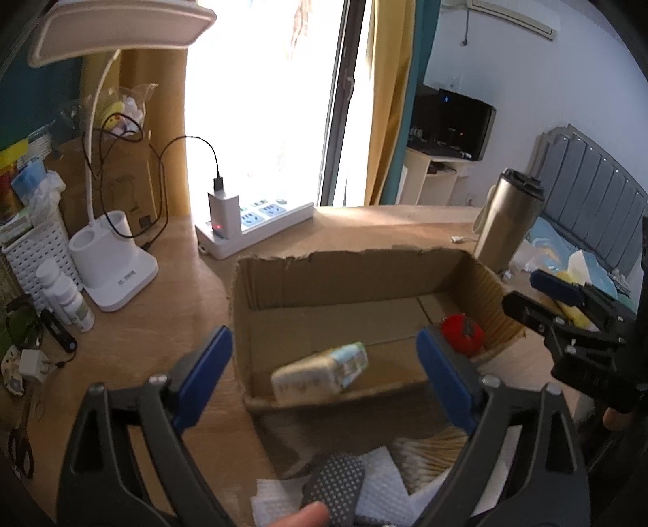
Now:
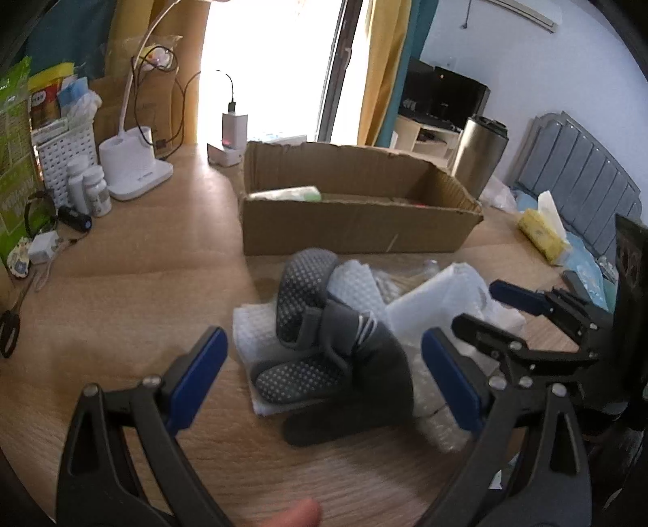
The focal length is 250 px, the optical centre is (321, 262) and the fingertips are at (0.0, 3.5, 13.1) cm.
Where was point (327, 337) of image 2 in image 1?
out of view
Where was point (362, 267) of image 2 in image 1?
[390, 471]
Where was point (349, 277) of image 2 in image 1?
[376, 481]
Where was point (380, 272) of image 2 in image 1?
[408, 444]
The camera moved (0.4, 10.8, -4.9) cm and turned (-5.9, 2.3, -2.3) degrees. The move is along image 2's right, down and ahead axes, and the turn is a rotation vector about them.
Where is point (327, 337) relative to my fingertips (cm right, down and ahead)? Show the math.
Match in image 1: out of view, so can't triangulate
Estimated depth: about 12.2 cm
Right of the camera = (x - centre x) * depth / focal length = (327 - 321) * 12.2 / 250 = 0.3 cm
Down from the camera = (y - centre y) * depth / focal length = (337 - 262) * 12.2 / 250 = 3.7 cm
Offset = (right, down, depth) - fingertips = (0.3, 3.7, 12.2) - (0.0, 3.5, 13.1) = (0.3, 0.2, -0.9) cm
Between the fingers? yes
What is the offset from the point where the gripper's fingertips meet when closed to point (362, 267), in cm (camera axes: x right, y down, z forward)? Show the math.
Match in image 1: (390, 471)
Lens distortion: too large to triangulate
Estimated depth: about 16.6 cm
Right of the camera = (x - centre x) * depth / focal length = (362 - 321) * 16.6 / 250 = 2.7 cm
Down from the camera = (y - centre y) * depth / focal length = (267 - 262) * 16.6 / 250 = 0.3 cm
Offset = (right, down, depth) - fingertips = (2.7, 0.3, 16.6) - (0.0, 3.5, 13.1) = (2.7, -3.2, 3.5) cm
Between the fingers? no
